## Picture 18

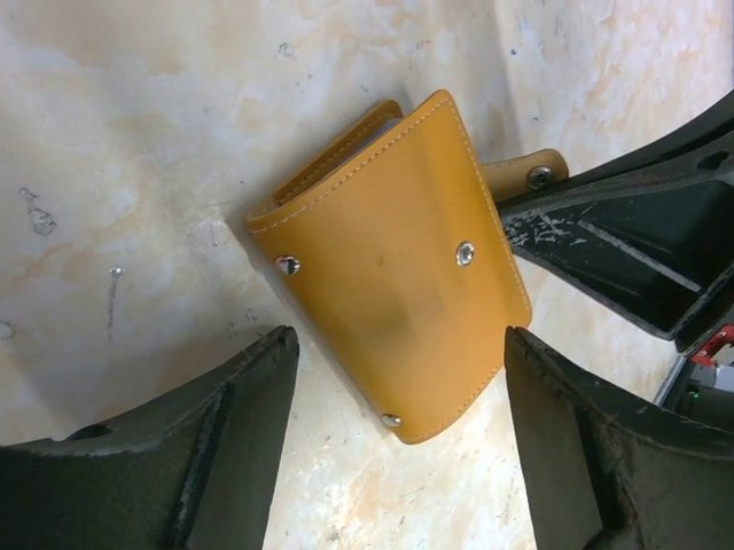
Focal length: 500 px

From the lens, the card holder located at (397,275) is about 15.6 cm away.
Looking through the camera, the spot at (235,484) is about 9.6 cm away.
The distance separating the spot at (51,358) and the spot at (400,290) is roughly 9.3 cm.
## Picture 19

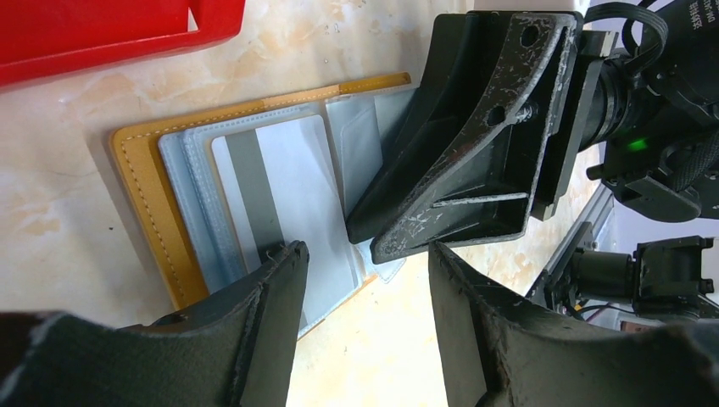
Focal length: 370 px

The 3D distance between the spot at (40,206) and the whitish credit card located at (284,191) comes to 7.5 cm.
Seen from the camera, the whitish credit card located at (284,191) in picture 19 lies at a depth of 14.8 cm.
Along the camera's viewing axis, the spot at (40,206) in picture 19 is 10.1 cm out.
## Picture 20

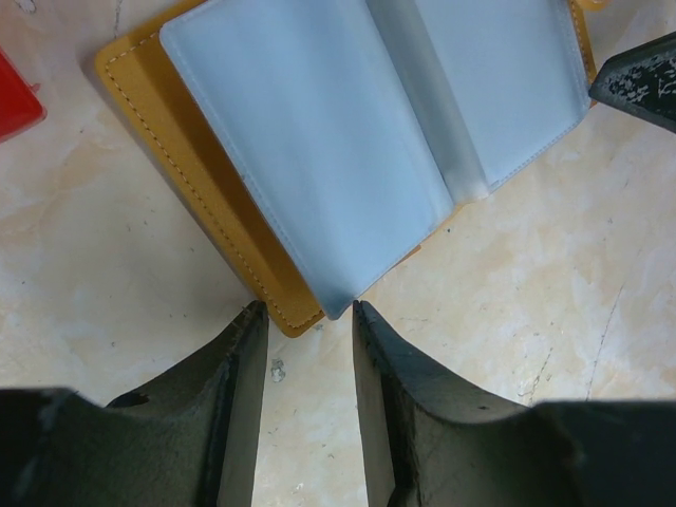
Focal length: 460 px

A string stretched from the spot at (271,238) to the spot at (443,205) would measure 6.1 cm.
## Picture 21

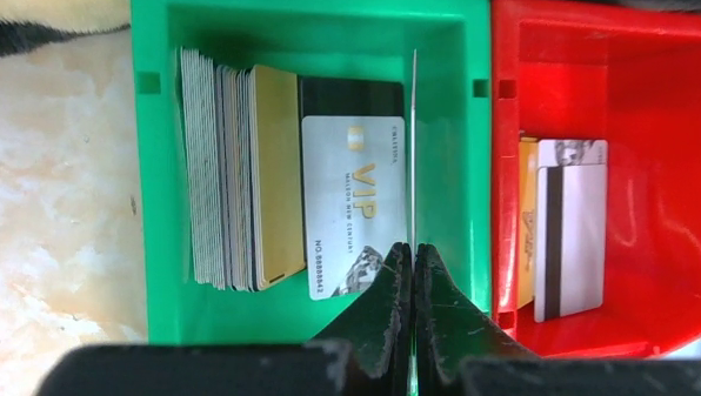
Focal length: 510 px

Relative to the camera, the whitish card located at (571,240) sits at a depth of 27.5 cm.
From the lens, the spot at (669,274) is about 24.0 cm away.
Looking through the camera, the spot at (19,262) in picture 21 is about 23.5 cm away.
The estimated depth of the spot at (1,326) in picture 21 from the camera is 23.6 cm.
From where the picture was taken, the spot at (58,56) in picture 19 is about 7.8 cm away.
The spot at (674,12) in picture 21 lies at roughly 19.3 cm from the camera.
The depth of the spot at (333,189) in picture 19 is 16.9 cm.
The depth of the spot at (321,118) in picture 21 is 23.6 cm.
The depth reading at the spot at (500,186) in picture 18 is 19.0 cm.
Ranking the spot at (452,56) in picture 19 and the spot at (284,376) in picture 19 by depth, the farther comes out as the spot at (452,56) in picture 19.
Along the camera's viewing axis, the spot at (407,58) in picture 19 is 22.3 cm out.
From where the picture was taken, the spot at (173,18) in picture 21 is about 17.0 cm away.
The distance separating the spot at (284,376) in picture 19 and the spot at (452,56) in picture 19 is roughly 15.5 cm.
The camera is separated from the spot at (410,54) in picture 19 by 22.6 cm.
